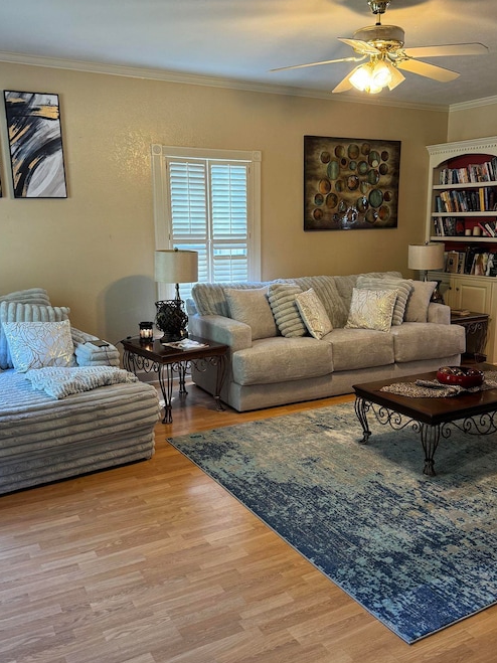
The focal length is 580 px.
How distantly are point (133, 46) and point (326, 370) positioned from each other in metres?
2.80

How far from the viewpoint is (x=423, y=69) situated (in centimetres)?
340

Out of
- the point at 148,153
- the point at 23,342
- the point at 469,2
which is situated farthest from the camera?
the point at 148,153

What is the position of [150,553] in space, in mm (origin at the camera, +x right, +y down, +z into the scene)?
(-446, 1014, 2665)

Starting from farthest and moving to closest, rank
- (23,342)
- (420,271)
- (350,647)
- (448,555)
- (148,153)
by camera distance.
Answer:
1. (420,271)
2. (148,153)
3. (23,342)
4. (448,555)
5. (350,647)

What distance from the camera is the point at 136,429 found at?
3.60 m

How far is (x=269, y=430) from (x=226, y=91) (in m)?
3.04

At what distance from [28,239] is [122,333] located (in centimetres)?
107

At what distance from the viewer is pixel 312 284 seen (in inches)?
215

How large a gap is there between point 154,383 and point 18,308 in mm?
1467

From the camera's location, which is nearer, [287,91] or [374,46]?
[374,46]

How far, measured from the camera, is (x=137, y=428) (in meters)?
3.60

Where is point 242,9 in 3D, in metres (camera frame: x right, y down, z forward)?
(-0.03, -1.82, 3.29)

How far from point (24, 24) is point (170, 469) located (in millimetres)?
2870

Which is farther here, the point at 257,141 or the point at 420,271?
the point at 420,271

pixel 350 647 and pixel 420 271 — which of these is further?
pixel 420 271

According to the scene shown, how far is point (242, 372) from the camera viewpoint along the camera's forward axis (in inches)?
173

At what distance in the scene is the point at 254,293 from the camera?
196 inches

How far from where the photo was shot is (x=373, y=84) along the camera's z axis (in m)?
3.35

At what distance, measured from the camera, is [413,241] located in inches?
258

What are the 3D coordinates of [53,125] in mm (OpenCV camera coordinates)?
(-1491, -1583, 4518)

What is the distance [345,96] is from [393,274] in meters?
1.82

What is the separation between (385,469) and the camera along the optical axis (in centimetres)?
350
